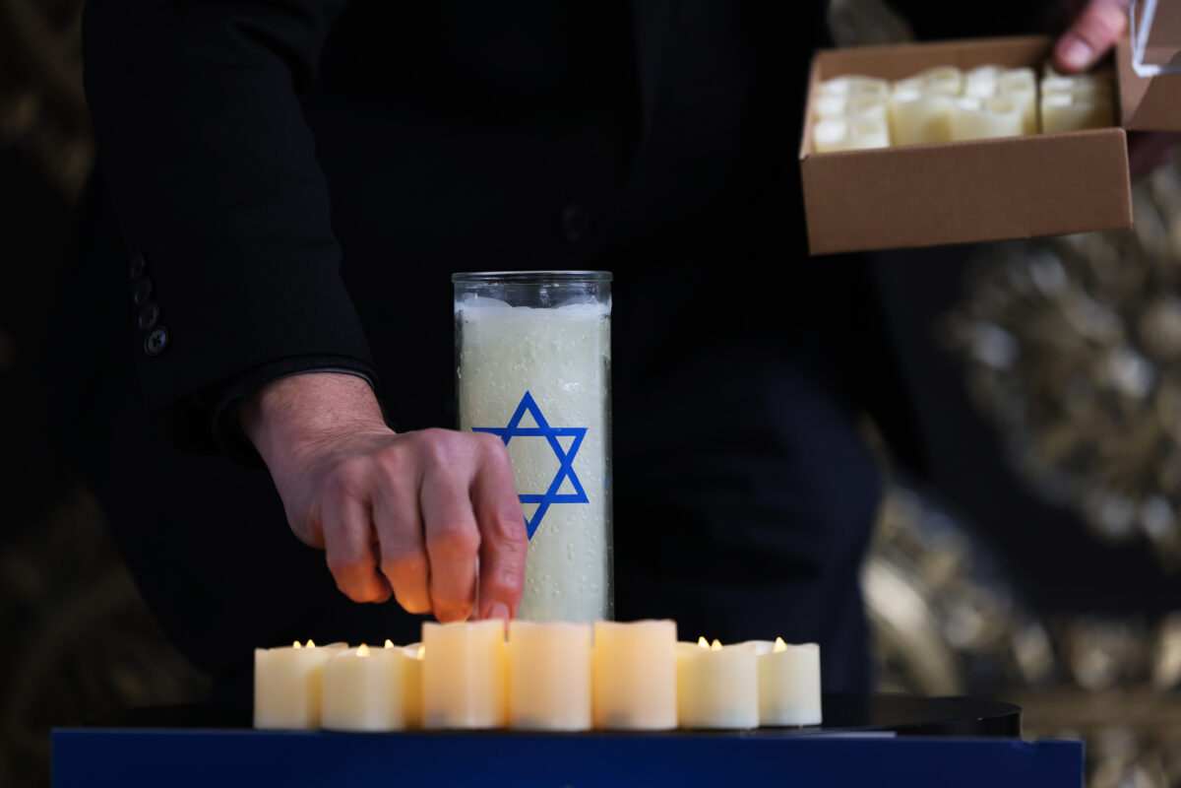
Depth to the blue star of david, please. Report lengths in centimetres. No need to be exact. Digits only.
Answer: 115
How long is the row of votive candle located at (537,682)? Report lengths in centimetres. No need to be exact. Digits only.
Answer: 26
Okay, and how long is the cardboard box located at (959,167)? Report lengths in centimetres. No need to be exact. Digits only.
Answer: 19
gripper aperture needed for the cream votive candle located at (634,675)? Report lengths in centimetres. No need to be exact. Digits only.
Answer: 4
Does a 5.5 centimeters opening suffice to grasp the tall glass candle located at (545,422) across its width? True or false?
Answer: false
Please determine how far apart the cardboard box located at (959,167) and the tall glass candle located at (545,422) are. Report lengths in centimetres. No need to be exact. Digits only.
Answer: 31
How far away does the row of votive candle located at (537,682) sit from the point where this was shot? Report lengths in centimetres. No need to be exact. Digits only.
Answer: 99
